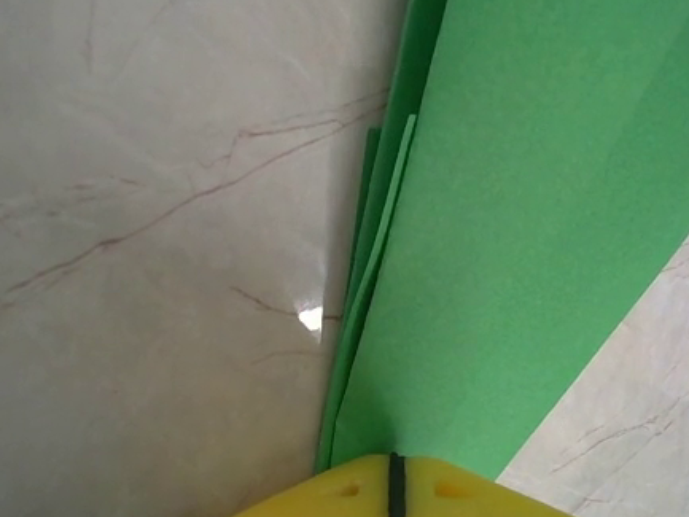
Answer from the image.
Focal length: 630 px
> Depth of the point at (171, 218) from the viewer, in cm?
The camera is 6.4 cm from the point at (171, 218).
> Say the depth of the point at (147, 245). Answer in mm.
Somewhere near 64 mm.
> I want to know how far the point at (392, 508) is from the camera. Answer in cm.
7.3 cm.
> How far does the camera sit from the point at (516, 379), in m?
That's 0.105 m.
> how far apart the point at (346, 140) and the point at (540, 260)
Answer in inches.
Around 1.7 in.
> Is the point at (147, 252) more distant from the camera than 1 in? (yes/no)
yes
